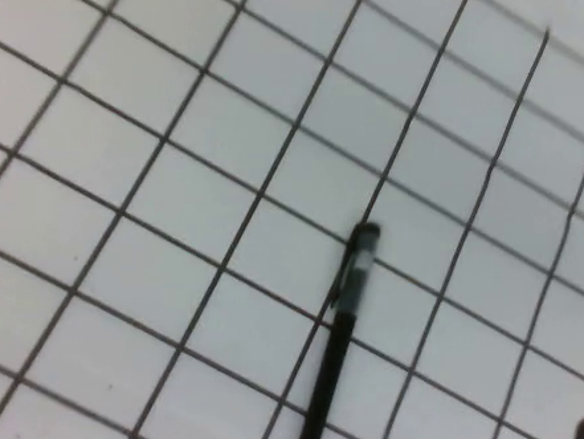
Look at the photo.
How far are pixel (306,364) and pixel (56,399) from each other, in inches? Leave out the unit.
4.6
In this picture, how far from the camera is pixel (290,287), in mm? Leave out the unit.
397
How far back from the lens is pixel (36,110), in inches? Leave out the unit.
14.6
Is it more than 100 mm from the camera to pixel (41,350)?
Yes
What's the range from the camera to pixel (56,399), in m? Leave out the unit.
0.338
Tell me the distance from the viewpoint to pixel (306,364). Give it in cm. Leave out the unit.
38.6
